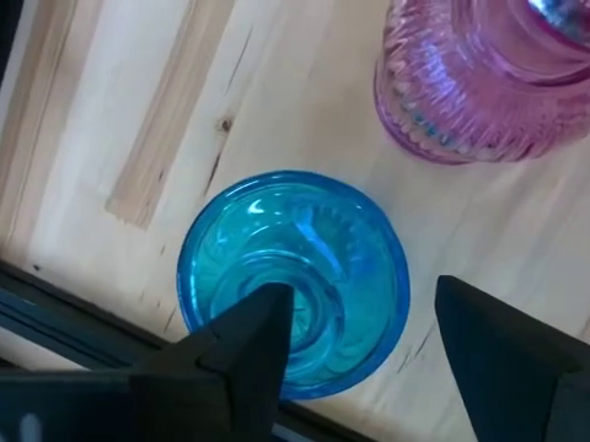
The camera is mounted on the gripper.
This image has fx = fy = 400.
By my estimate, the spot at pixel (500, 292) is 17.9 cm from the camera.
The range from the camera to the spot at pixel (380, 141) is 17.8 cm.
Taking depth into account, the spot at pixel (380, 141) and the spot at pixel (575, 43) are 12.2 cm apart.
